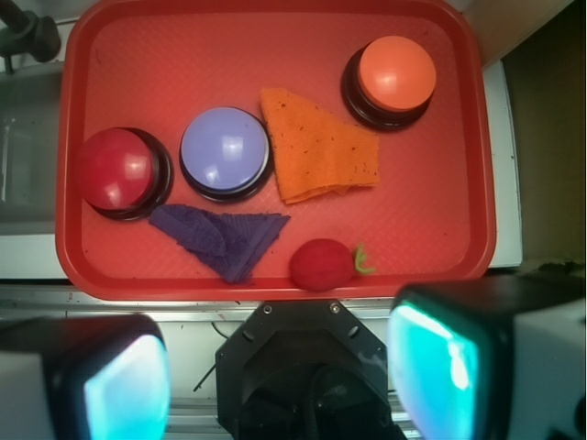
Tell which is farther away: the glossy red dome button at (116, 171) or the red plastic tray at (275, 38). Reply in plain English. Depth comparison of the glossy red dome button at (116, 171) and the red plastic tray at (275, 38): the farther is the red plastic tray.
For a two-finger grasp, how wide is the small fuzzy red plush strawberry at (322, 264)? Reply in plain English. The physical width of the small fuzzy red plush strawberry at (322, 264) comes out to 54 mm.
distance camera the small fuzzy red plush strawberry at (322, 264)
Reply in plain English. Looking through the camera, the small fuzzy red plush strawberry at (322, 264) is about 242 mm away.
From the camera, how far is the crumpled blue cloth at (226, 235)? Reply in plain English. From the viewpoint of this photo, the crumpled blue cloth at (226, 235) is 268 mm away.
